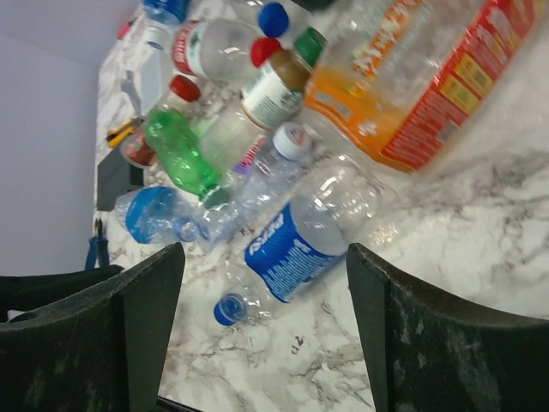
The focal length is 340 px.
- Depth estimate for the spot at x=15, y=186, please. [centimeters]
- 70.2 cm.
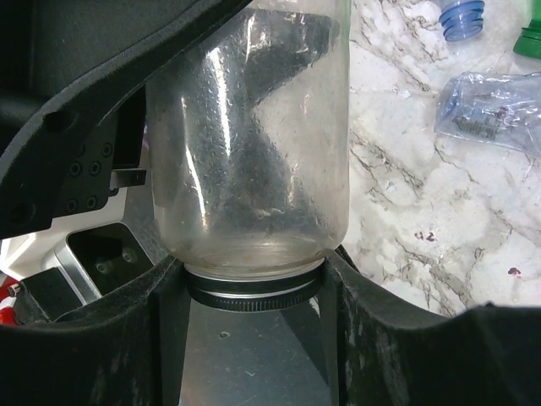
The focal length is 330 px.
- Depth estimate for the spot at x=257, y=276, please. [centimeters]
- 11.2 cm.
